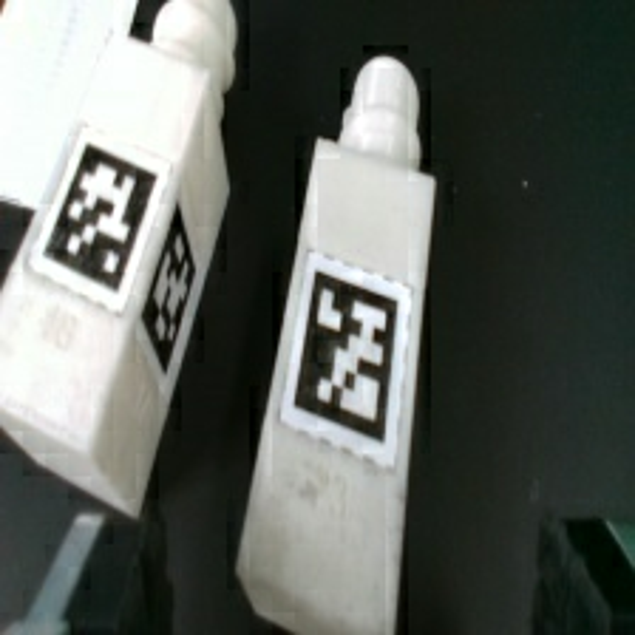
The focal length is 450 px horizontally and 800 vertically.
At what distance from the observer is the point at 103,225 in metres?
0.106

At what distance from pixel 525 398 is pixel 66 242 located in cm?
12.2

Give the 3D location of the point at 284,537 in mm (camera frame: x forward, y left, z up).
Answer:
(86, 7, -24)

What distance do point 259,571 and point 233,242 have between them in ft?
0.229

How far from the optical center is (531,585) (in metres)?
0.114

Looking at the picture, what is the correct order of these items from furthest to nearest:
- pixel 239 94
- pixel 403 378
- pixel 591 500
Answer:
1. pixel 239 94
2. pixel 591 500
3. pixel 403 378

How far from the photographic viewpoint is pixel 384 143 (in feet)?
0.388

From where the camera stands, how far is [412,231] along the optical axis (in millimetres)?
106

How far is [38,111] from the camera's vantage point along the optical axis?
0.151 m

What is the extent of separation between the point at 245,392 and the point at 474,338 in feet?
0.222

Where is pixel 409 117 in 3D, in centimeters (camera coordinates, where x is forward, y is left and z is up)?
(12.4, -2.4, 3.0)

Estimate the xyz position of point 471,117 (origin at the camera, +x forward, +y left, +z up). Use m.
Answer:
(0.155, -0.052, 0.038)

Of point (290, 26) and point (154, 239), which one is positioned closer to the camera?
point (154, 239)

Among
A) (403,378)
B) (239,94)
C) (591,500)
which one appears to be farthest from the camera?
(239,94)

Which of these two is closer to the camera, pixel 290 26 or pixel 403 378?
pixel 403 378

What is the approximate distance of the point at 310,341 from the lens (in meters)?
0.099

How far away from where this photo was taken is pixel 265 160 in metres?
0.149

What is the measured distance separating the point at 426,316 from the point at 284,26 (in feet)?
0.266

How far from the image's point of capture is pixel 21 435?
103 mm

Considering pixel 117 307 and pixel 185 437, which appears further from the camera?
pixel 185 437

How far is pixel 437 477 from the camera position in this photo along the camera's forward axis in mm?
121

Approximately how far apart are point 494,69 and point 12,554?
170 mm

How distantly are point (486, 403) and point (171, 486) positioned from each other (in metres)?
0.087
